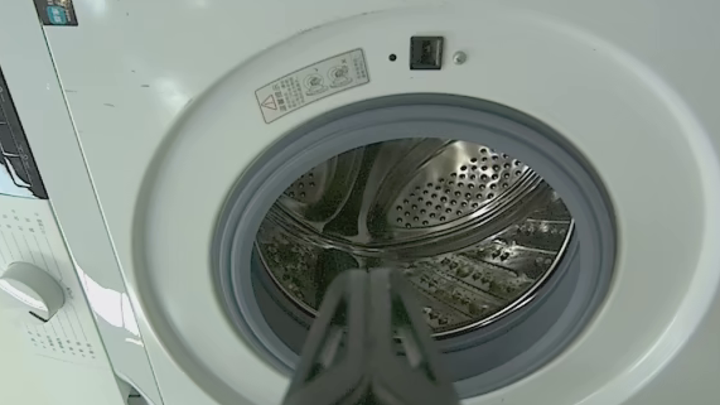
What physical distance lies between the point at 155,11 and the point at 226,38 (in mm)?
45

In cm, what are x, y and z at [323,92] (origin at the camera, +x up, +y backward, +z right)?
(7.7, -44.8, -2.6)

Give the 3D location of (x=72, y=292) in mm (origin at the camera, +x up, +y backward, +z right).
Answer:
(-78, -541, -253)

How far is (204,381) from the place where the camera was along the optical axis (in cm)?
60.5

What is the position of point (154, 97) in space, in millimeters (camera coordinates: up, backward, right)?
(71, -431, -140)

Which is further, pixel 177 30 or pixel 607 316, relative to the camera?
pixel 607 316

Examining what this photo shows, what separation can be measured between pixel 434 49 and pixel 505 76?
0.175 feet

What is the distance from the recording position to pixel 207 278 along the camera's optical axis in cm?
54.0

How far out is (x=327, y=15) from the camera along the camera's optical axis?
0.396 meters

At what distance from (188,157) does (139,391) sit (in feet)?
0.920

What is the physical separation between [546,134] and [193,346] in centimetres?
37.3

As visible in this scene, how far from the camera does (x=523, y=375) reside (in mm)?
615

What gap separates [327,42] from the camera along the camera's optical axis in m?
0.424

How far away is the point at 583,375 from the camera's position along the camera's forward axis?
608mm

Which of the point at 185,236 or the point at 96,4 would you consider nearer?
the point at 96,4

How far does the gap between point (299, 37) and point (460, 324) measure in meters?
0.384

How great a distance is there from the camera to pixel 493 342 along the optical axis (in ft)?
2.112

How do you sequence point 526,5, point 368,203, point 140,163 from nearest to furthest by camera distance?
1. point 526,5
2. point 140,163
3. point 368,203

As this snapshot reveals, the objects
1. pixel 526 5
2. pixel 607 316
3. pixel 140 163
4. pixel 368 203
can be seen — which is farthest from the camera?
pixel 368 203

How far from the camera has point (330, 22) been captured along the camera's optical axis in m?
0.398

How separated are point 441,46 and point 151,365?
398 millimetres

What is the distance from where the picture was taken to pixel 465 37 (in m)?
0.422
